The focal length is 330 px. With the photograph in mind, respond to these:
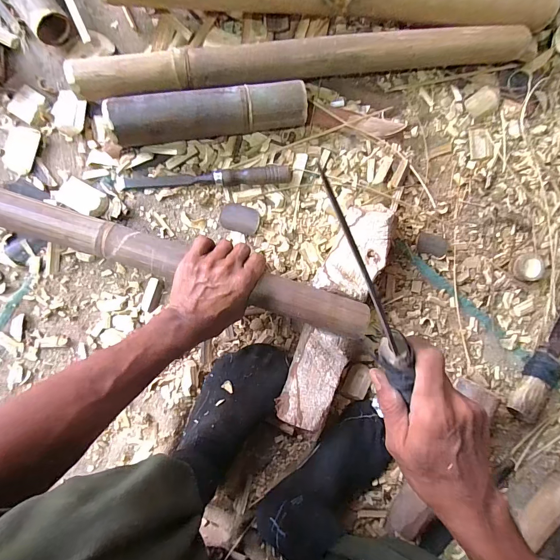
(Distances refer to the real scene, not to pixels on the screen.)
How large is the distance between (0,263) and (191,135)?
0.318 m

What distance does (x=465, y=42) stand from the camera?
0.491 m

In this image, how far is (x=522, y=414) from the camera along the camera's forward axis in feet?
1.727

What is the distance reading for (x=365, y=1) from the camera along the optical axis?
1.549 feet

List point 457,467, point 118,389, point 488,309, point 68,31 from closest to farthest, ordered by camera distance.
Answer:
point 457,467
point 118,389
point 68,31
point 488,309

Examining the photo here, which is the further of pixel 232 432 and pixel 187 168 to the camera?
pixel 187 168

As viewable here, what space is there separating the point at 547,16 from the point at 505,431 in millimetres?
658

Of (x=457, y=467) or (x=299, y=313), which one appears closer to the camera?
(x=457, y=467)

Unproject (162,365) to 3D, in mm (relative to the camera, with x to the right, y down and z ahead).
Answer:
(-128, 95, 365)

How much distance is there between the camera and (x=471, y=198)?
0.549m

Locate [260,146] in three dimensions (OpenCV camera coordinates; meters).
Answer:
(-0.029, -0.197, 0.505)

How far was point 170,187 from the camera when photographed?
0.492 meters

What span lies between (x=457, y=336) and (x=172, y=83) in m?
0.569

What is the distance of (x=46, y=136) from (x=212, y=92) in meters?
0.245

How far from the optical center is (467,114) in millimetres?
542

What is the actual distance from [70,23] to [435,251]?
611mm

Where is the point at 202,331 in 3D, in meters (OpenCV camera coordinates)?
(-0.092, 0.064, 0.401)

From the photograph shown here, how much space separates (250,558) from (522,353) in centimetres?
55.0

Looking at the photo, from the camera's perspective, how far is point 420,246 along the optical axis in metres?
0.533

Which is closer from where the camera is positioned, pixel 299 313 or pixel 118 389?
pixel 118 389

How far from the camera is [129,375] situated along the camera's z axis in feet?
1.084

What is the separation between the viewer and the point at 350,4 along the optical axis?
471mm

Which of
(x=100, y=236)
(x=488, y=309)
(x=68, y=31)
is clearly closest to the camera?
(x=100, y=236)
